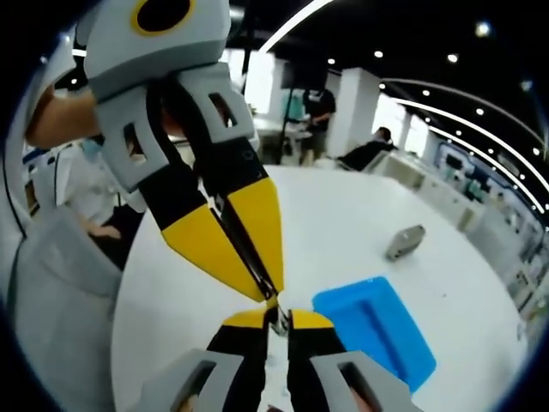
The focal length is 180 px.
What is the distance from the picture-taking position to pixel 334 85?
330.2 cm

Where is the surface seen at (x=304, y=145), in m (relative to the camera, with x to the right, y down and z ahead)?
(0.343, -0.916, 2.182)

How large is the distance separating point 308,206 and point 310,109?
1.945m

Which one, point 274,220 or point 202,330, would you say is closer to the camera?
point 274,220

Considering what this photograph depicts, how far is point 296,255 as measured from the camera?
319 millimetres

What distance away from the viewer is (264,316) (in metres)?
0.087

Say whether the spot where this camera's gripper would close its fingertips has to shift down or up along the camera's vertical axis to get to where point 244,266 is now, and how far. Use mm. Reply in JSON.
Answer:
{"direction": "up", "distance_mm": 41}

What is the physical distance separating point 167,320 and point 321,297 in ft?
0.653

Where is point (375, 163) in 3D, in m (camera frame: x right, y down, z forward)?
(0.949, -0.517, 1.519)

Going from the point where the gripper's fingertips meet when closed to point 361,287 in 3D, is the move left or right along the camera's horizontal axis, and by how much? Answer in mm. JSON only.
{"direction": "right", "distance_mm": 115}

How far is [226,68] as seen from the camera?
79mm

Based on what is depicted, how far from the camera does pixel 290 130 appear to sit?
1837mm

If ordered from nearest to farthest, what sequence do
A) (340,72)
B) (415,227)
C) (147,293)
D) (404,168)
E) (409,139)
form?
(147,293) → (415,227) → (404,168) → (340,72) → (409,139)

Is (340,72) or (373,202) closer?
(373,202)

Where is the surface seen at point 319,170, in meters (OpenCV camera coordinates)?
(0.183, -0.202, 0.754)

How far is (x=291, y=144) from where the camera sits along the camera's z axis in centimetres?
207.0

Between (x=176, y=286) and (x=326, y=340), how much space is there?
23.7 centimetres

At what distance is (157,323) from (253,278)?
0.205 m

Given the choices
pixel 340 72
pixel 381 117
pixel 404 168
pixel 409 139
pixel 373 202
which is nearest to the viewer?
pixel 373 202

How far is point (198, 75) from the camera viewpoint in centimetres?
7.0

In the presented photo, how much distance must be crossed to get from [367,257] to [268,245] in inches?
13.02

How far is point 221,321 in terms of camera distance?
195mm

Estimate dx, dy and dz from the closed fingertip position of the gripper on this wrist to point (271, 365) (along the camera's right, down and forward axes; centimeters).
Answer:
(-1.1, 10.9, 3.1)

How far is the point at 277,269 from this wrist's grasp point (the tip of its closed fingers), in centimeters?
6.0

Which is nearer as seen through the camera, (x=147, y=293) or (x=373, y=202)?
(x=147, y=293)

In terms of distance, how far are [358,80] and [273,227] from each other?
411.0 centimetres

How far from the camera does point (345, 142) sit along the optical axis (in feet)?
11.034
